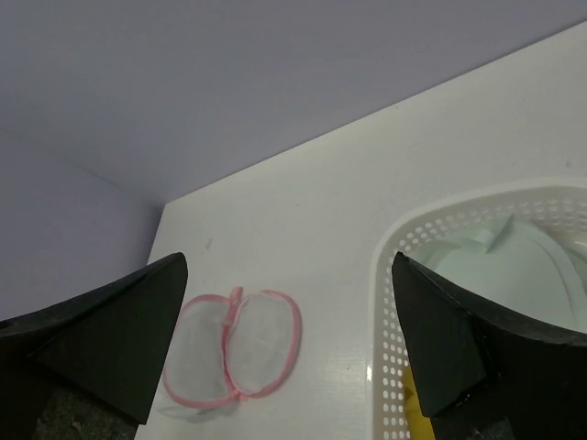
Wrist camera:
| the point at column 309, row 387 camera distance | 48 cm. |
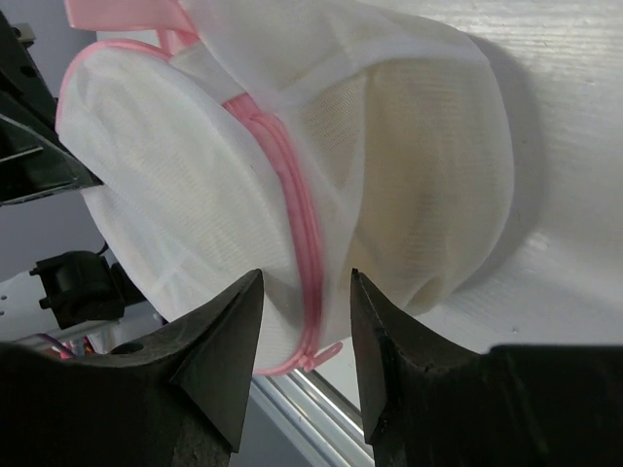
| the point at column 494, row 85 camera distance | 17 cm. |
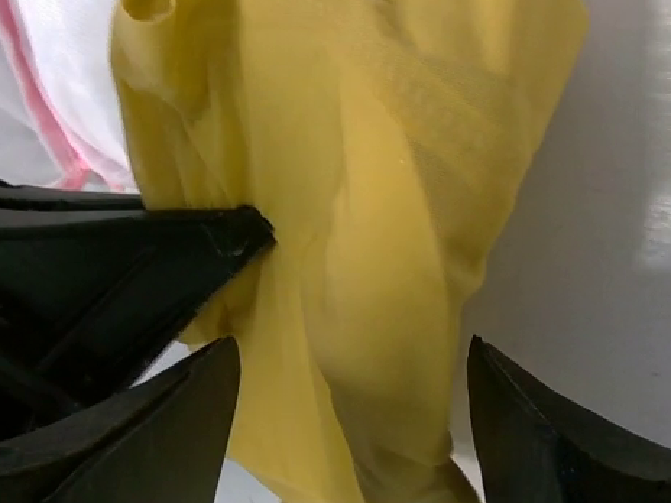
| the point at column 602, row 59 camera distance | 11 cm. |
